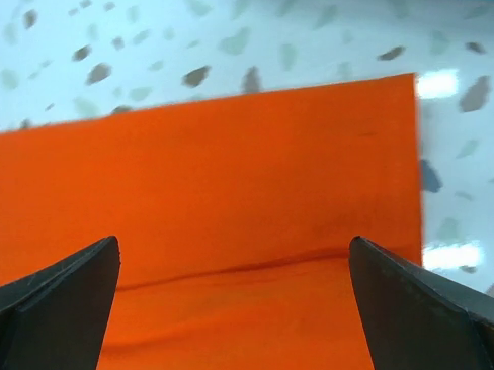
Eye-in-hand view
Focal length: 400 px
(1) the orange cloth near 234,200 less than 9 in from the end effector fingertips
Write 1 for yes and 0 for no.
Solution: 1
